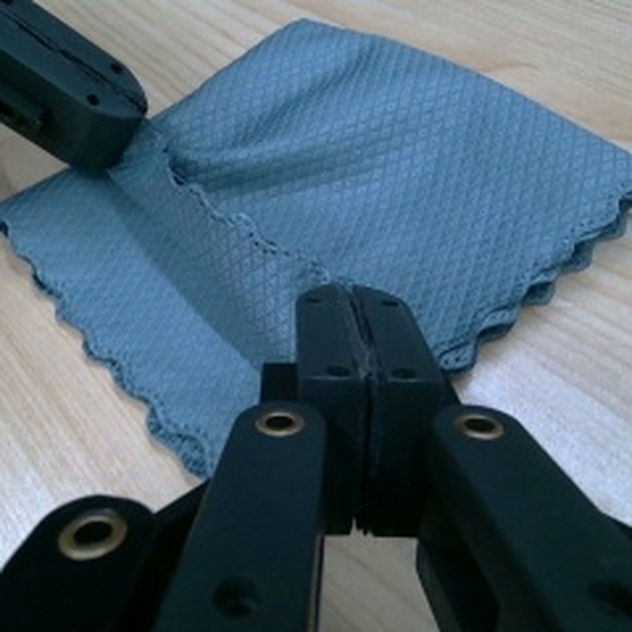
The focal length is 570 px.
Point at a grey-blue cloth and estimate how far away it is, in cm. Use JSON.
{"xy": [351, 164], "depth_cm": 14.1}
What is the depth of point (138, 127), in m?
0.140
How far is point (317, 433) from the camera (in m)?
0.067
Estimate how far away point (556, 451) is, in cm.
11.0
